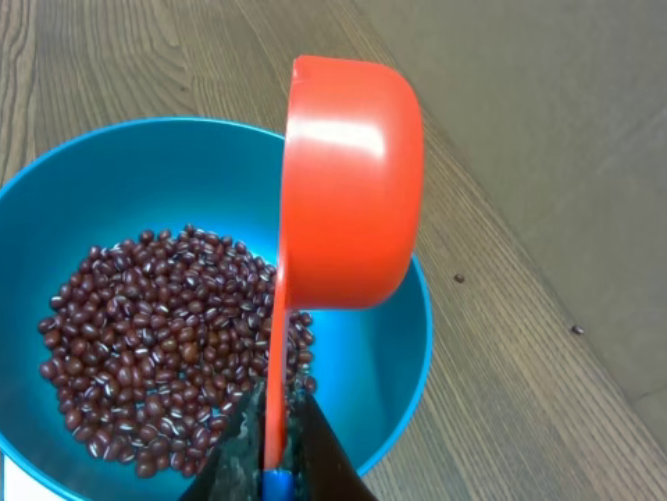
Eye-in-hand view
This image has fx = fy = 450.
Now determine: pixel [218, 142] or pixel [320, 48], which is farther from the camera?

Pixel [320, 48].

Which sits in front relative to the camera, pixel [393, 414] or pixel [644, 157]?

Pixel [393, 414].

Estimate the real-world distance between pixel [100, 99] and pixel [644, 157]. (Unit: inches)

Approx. 15.5 inches.

